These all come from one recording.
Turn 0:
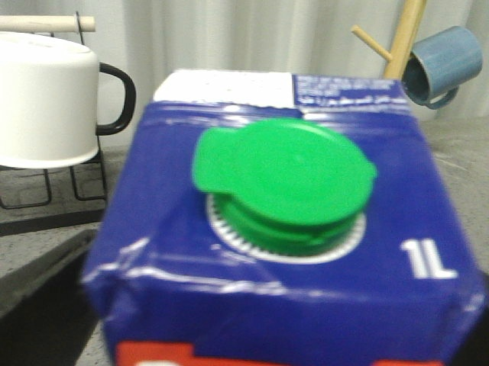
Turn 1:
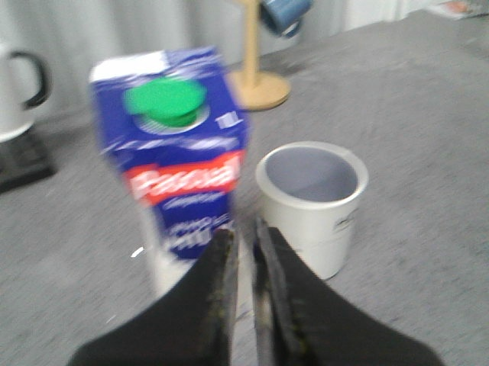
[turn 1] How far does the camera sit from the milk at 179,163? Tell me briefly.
Approximately 18cm.

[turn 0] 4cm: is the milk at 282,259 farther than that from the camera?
yes

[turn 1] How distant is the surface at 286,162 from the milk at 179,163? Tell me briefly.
Close to 15cm.

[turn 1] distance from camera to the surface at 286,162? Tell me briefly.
32cm.

